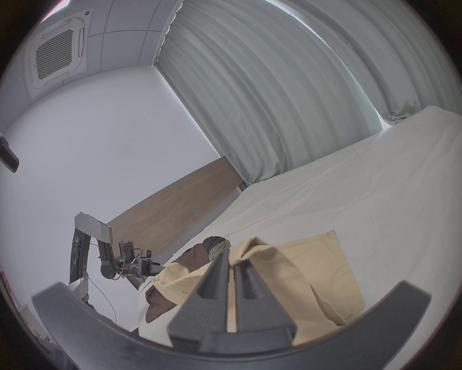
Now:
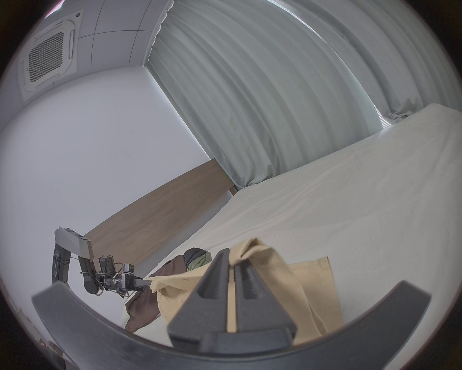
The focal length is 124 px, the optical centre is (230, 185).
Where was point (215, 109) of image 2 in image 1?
[226, 109]
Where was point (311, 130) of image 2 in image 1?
[316, 130]
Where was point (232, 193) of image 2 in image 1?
[241, 189]
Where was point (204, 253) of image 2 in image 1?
[223, 240]
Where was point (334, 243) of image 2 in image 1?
[337, 222]
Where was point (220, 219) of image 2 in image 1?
[233, 212]
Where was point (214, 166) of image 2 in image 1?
[224, 163]
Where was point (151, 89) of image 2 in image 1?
[161, 89]
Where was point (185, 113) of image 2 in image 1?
[196, 113]
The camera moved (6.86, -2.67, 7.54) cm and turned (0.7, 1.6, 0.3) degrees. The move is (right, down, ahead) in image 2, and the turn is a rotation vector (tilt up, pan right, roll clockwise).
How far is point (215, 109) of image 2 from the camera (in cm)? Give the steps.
Same point in image 1: (226, 109)
Lens distortion: too large to triangulate
Depth by eye ≈ 110.8 cm
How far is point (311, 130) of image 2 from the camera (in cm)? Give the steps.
Same point in image 1: (316, 130)
Lens distortion: too large to triangulate
Depth by eye ≈ 74.8 cm
